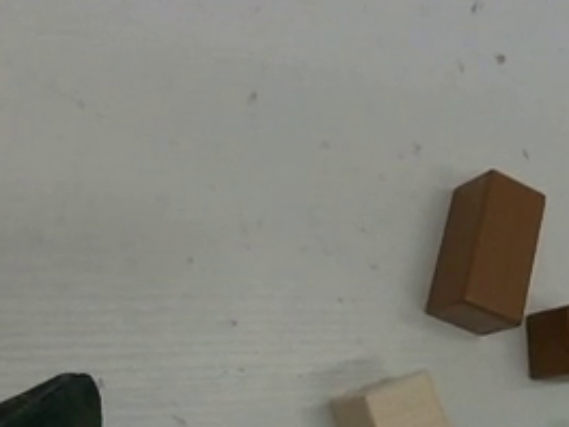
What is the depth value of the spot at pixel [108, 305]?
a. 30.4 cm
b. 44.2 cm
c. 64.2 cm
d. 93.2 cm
a. 30.4 cm

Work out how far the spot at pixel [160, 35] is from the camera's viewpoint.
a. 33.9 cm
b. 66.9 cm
a. 33.9 cm

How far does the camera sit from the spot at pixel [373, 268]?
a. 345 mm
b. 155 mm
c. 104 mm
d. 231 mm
a. 345 mm

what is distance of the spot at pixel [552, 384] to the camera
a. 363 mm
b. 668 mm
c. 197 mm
a. 363 mm

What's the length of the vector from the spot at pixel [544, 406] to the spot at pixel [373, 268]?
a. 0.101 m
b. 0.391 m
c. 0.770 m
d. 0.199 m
a. 0.101 m

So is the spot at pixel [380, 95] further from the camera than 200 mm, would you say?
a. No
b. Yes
b. Yes

